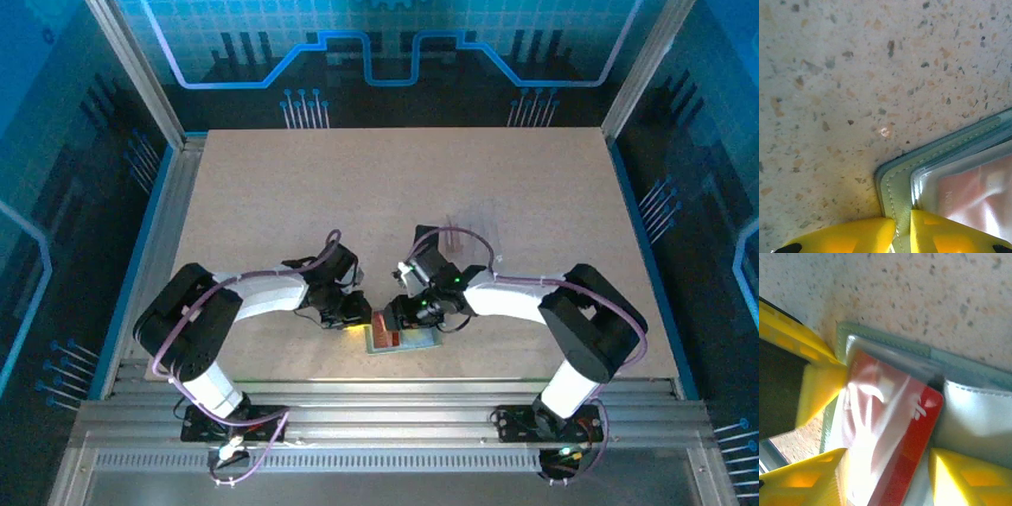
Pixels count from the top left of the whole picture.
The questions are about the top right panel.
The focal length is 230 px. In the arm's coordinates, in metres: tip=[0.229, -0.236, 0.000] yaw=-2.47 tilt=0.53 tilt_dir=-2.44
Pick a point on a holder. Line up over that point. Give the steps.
Holder: at (894, 190)
Where the gripper would land: (895, 220)
Error right in the picture ≈ -0.004 m
Error up in the picture ≈ 0.021 m
Picture right, in the arm's axes = (cos(yaw), sin(yaw)) = (cos(-2.47), sin(-2.47)) = (-0.783, -0.622)
Picture up, in the arm's axes = (-sin(yaw), cos(yaw)) = (0.622, -0.783)
Move = error right × picture right + error up × picture up = -0.004 × (-0.783, -0.622) + 0.021 × (0.622, -0.783) = (0.016, -0.014) m
Target = tip + move = (0.229, -0.236) + (0.016, -0.014) = (0.245, -0.250) m
Distance to move = √(0.016² + (-0.014)²) = 0.021 m
Lined up to begin with (within 0.02 m)? 0.021 ≥ 0.02, so no
